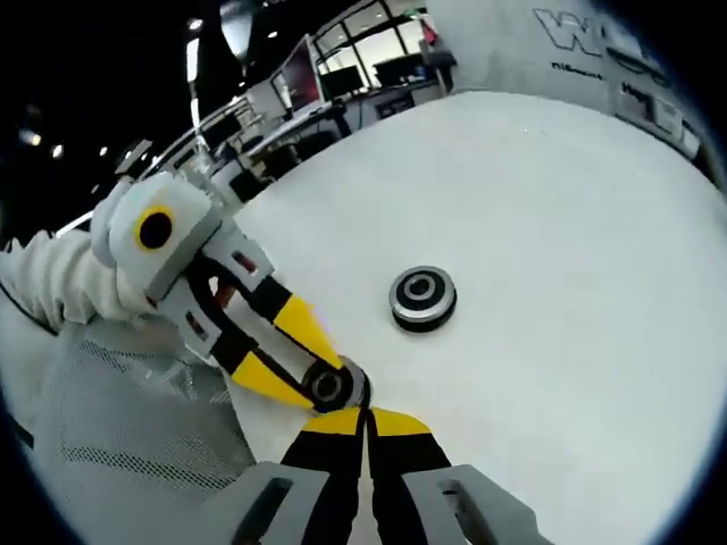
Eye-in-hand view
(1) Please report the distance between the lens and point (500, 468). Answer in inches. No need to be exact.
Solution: ~3 inches
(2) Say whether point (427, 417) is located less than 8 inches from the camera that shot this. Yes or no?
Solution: yes
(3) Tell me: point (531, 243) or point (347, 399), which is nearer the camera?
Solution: point (347, 399)
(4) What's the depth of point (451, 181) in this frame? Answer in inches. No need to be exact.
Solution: ~10 inches
